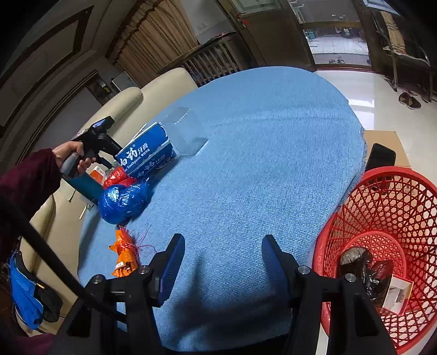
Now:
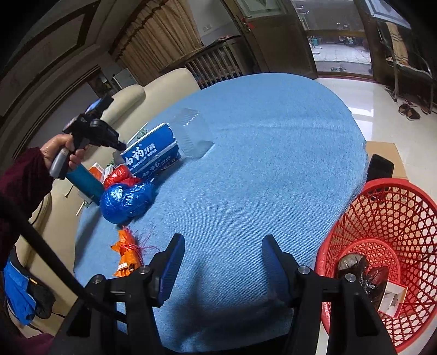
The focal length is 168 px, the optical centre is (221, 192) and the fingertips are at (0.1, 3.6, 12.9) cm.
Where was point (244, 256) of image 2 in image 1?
[233, 252]
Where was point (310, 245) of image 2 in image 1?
[303, 240]
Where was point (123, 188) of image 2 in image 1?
[119, 189]
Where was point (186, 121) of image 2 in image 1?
[177, 119]
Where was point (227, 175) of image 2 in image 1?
[219, 170]
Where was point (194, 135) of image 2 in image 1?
[187, 132]
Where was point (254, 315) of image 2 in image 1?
[248, 314]
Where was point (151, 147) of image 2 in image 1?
[144, 147]
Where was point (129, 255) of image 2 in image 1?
[125, 254]
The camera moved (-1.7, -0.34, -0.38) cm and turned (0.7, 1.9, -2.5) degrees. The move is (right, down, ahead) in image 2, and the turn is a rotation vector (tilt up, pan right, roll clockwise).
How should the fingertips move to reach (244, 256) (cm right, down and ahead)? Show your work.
Match in image 1: (233, 252)
Lens distortion: small
Without the rotation = (233, 252) rotated by (-0.7, -1.9, 2.5) degrees = (225, 255)
Shift in x = 225 − 244 = -19 px
Pixels from centre = 225 − 221 = 4 px
Depth = (focal length × move right − pixels from centre × move ahead) / shift = (168 × (-1.7) − 4 × (-0.38)) / (-19) = (-285.6 − (-1.52)) / (-19) = -284.08 / (-19) = 15.0 cm
Right of the camera ≈ 2.2 cm
Down from the camera ≈ 6.0 cm
From the fingertips = (right, down, depth) − fingertips = (2.2, 6.0, 15.0) − (0.1, 3.6, 12.9) = (2.1, 2.4, 2.1) cm
Between the fingers? no
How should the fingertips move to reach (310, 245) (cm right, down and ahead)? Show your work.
Match in image 1: (303, 240)
Lens distortion: too large to triangulate
Depth by eye ≈ 12.6 cm
Right of the camera ≈ 7.7 cm
Down from the camera ≈ 4.6 cm
From the fingertips = (right, down, depth) − fingertips = (7.7, 4.6, 12.6) − (0.1, 3.6, 12.9) = (7.6, 1.0, -0.3) cm
Between the fingers? no
